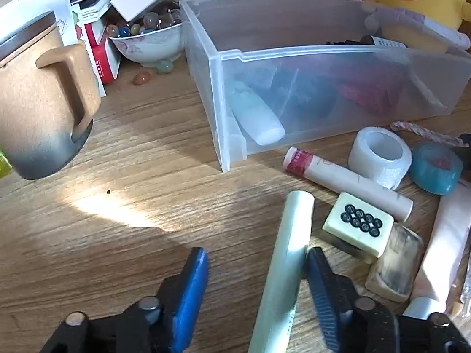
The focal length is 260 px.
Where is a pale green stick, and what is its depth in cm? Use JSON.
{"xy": [279, 287], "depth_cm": 10.4}
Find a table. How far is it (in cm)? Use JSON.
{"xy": [98, 237], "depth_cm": 13.3}
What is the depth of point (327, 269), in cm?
9.4
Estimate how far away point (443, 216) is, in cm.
13.1
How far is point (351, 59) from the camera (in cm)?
12.6
